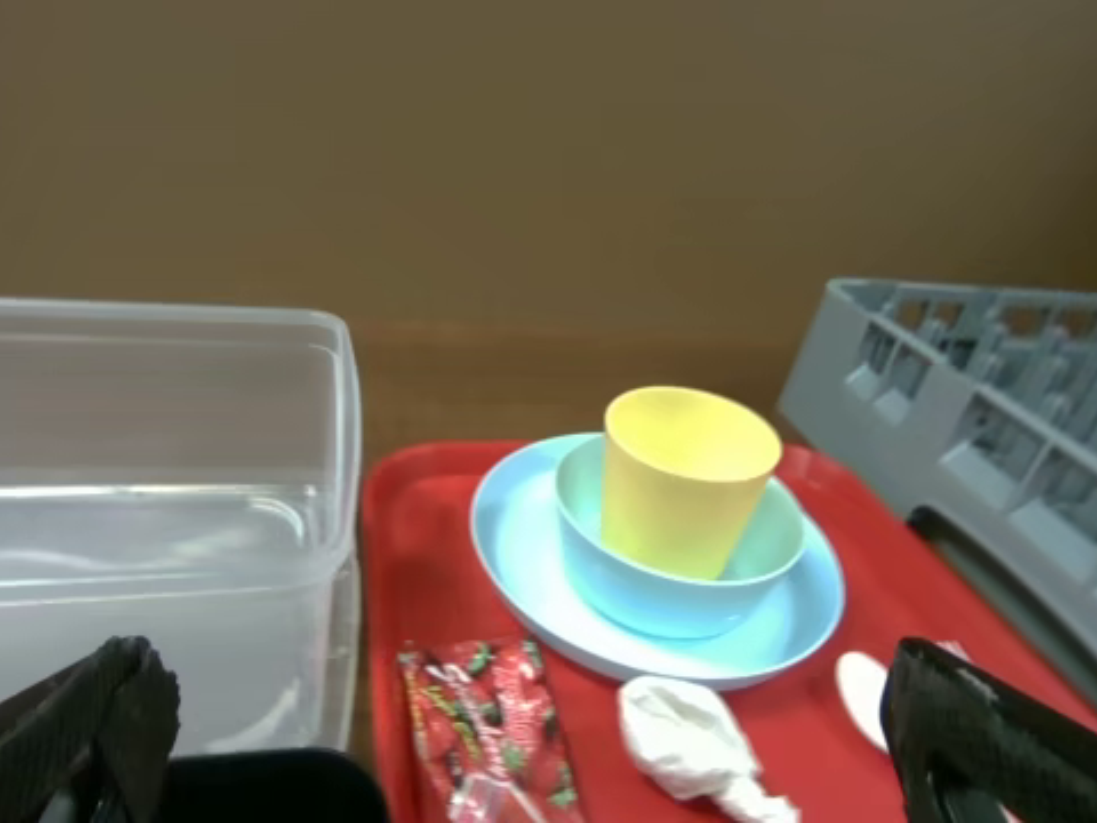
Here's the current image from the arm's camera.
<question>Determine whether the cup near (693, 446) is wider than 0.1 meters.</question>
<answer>no</answer>
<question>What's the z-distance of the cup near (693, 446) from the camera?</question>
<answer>35.0 centimeters</answer>
